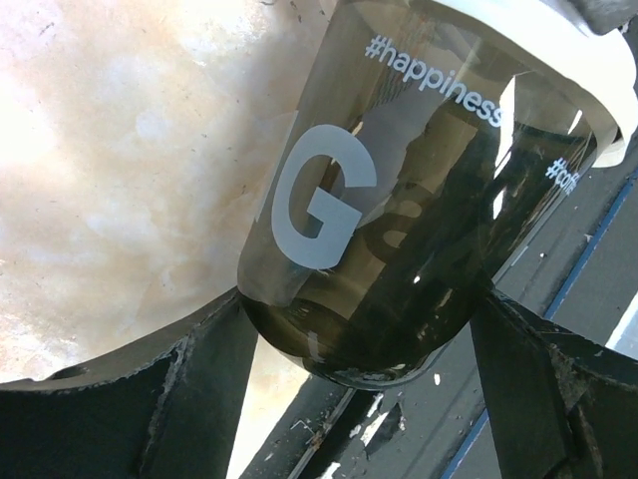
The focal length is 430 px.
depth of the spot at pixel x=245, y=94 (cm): 14.3
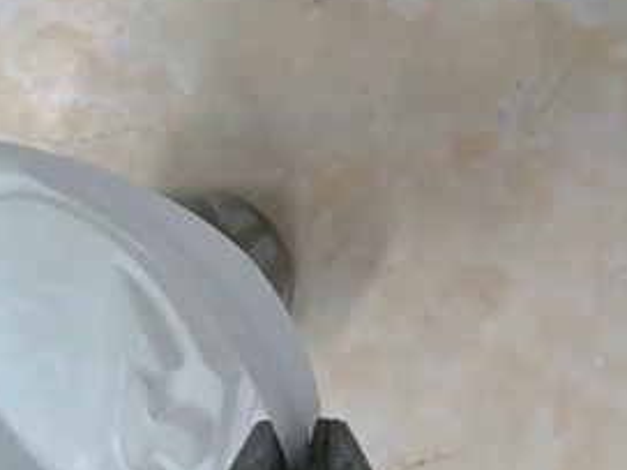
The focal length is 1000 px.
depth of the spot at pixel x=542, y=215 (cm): 34.1
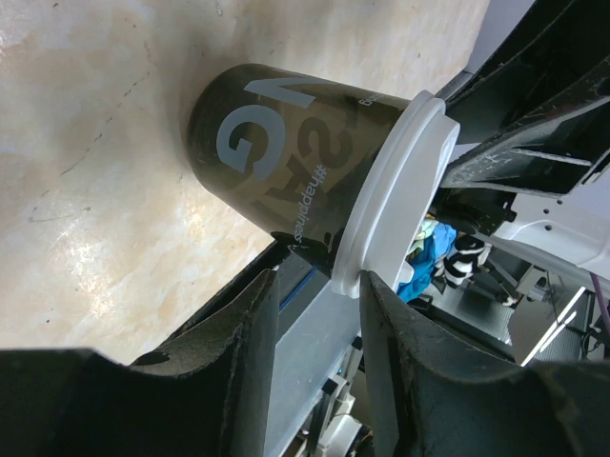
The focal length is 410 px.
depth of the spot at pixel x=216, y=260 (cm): 26.4
